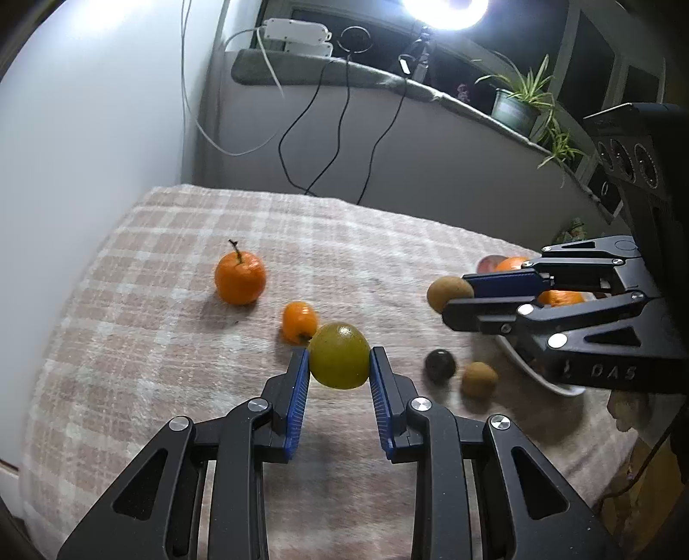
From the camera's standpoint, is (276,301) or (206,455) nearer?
(206,455)

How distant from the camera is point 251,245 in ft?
0.733

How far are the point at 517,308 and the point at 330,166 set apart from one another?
1.659ft

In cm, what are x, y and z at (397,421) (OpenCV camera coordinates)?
(1.8, 4.2, 7.3)

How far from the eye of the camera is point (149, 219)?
21.4cm

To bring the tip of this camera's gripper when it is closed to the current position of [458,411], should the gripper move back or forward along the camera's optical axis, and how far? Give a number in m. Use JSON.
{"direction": "forward", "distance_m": 0.023}

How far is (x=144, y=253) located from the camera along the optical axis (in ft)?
0.607

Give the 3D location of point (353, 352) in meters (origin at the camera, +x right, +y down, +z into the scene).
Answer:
(0.006, 0.028, 0.112)

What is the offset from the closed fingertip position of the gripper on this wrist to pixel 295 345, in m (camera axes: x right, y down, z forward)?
(-0.028, 0.003, 0.036)

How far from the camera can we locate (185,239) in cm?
20.9

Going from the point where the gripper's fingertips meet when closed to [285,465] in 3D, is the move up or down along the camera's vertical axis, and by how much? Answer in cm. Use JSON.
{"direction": "down", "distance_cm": 5.6}

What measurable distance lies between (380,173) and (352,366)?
0.541 meters

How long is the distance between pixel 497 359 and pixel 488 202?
60.6cm

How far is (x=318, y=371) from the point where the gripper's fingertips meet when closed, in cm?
2.0

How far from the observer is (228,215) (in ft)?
0.811

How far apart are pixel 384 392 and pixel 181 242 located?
21.1 cm

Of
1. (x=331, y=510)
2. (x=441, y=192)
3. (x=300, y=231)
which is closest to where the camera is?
(x=331, y=510)

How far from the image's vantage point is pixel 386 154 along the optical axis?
523 millimetres

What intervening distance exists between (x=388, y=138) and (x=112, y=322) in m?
0.560

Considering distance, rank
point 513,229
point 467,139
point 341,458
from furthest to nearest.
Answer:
1. point 513,229
2. point 467,139
3. point 341,458

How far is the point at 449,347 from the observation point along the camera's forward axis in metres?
0.195

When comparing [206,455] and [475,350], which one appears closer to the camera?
[206,455]

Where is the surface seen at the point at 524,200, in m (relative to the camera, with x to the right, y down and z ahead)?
(0.567, -0.262, 0.638)

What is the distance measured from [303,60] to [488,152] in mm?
479

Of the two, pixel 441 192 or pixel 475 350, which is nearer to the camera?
pixel 475 350

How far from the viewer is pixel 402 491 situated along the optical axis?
0.109 m

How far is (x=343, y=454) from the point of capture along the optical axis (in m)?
0.122
